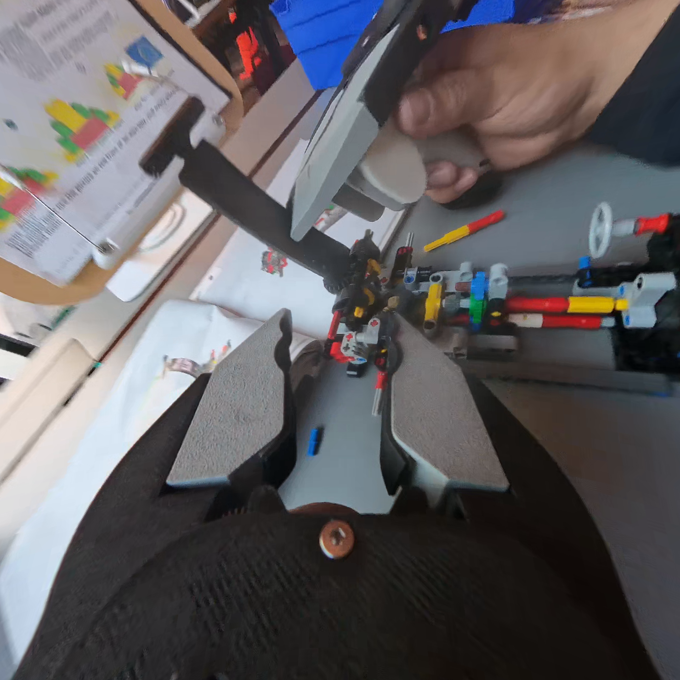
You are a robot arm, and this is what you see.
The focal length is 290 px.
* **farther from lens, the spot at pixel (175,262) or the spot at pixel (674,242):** The spot at pixel (175,262).
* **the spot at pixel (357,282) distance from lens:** 15.1 centimetres.
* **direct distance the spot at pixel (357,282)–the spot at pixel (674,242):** 12.7 centimetres.
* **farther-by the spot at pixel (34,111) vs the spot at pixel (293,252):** 11.5 centimetres.
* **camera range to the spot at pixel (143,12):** 30.2 centimetres.
